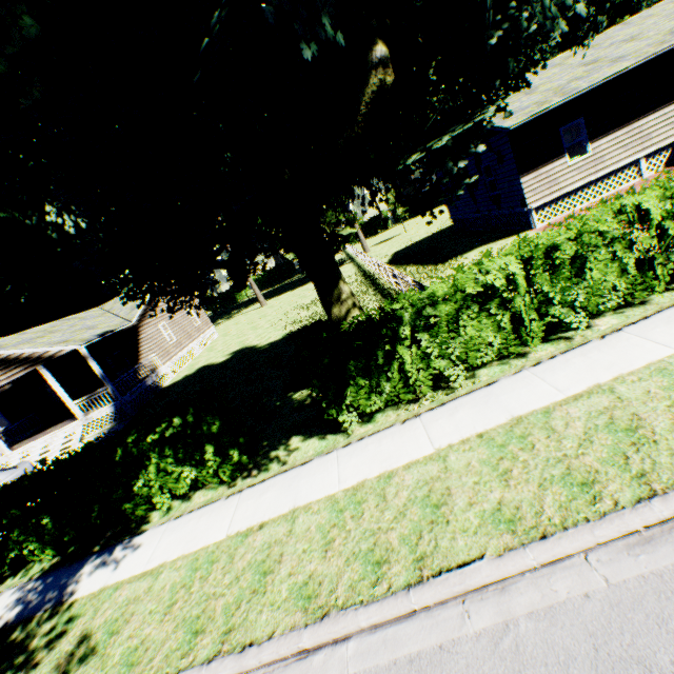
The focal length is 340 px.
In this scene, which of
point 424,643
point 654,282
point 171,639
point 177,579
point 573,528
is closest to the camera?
point 424,643

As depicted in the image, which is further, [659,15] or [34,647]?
[659,15]

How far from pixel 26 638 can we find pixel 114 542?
5.88 ft

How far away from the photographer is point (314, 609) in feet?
13.5

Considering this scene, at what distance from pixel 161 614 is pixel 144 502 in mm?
3610

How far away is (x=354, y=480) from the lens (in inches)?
229

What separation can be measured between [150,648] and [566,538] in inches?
219

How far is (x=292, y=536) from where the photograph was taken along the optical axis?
17.4ft

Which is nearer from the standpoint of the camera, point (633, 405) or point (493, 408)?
point (633, 405)

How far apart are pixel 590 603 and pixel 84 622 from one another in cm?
743

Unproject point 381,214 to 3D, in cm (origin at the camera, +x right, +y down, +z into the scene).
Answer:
(761, -2085, 5728)

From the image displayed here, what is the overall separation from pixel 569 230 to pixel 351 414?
218 inches

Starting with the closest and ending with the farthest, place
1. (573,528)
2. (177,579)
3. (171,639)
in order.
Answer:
(573,528)
(171,639)
(177,579)

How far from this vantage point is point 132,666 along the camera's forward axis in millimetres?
4527

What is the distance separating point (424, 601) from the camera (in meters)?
3.67

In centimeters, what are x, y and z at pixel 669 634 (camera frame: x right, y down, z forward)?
(268, 240, 272)

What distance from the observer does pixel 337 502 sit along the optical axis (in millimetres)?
5520

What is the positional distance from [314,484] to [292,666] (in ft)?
8.58

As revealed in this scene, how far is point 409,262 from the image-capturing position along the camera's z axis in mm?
21812

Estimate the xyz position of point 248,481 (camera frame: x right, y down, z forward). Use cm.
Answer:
(-192, 312, 727)

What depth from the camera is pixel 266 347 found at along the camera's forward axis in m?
18.7

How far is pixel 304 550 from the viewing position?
4957 millimetres
